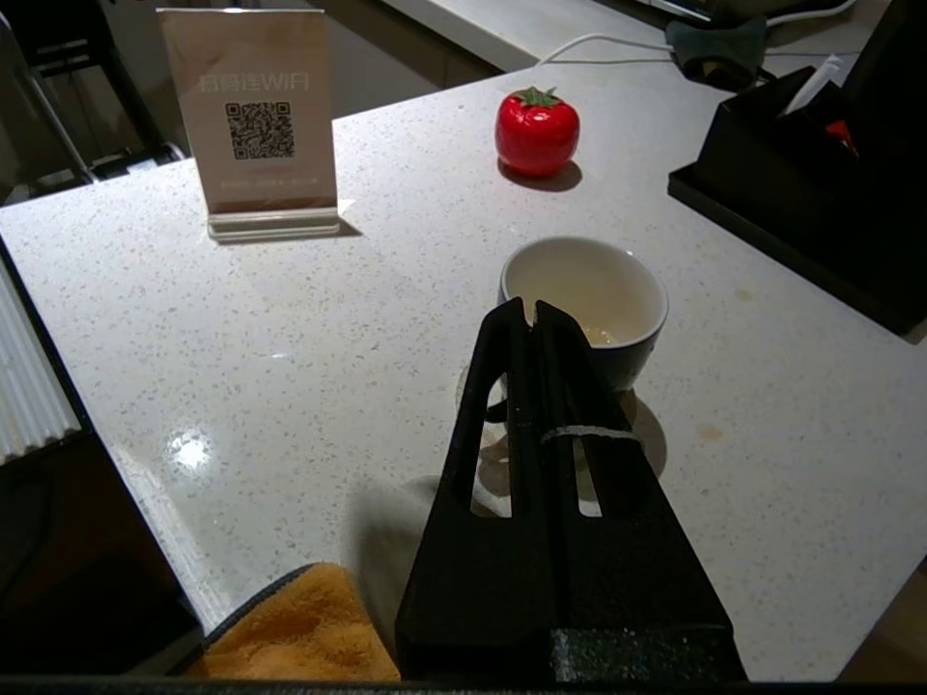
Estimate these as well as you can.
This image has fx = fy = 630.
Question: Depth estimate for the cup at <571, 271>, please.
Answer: 38.0cm

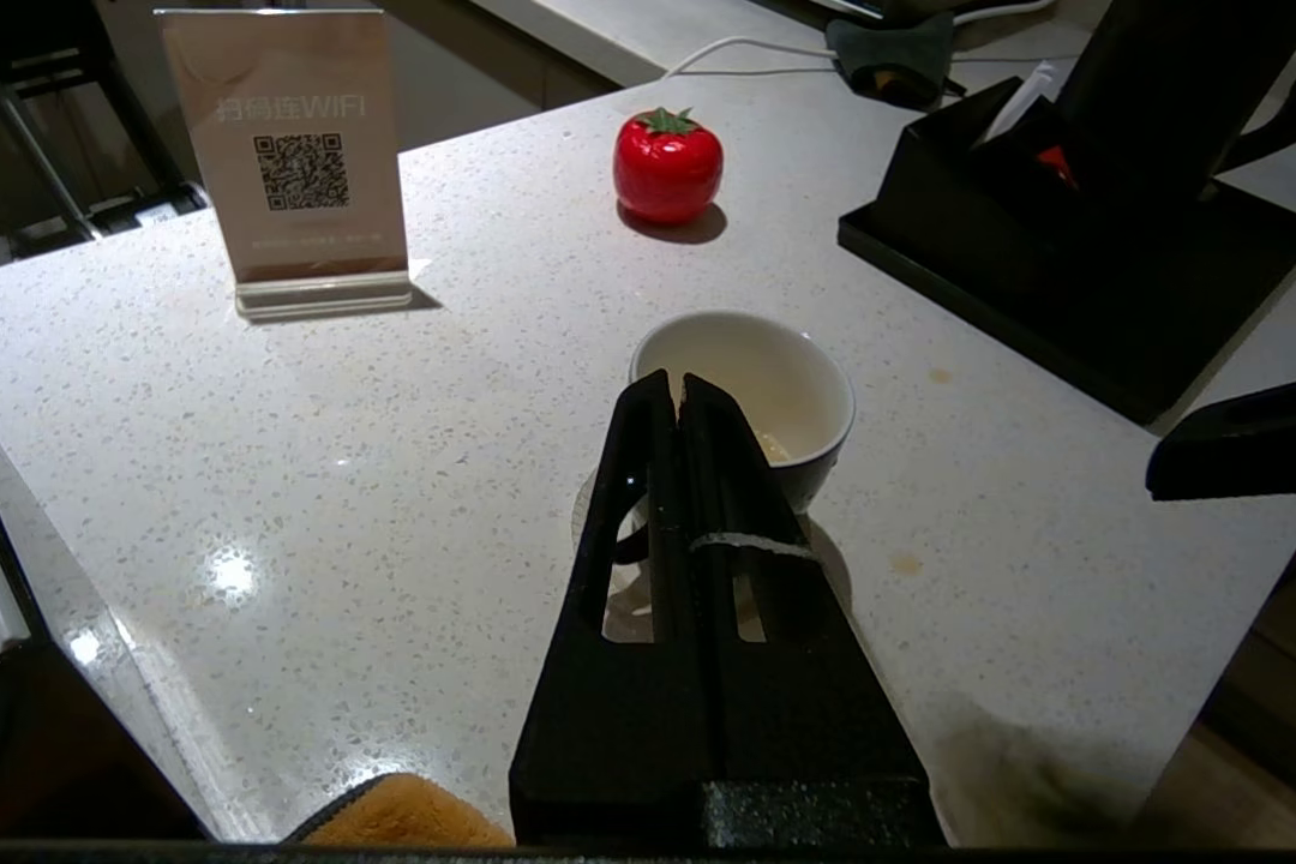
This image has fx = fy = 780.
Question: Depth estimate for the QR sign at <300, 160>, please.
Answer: 41.9cm

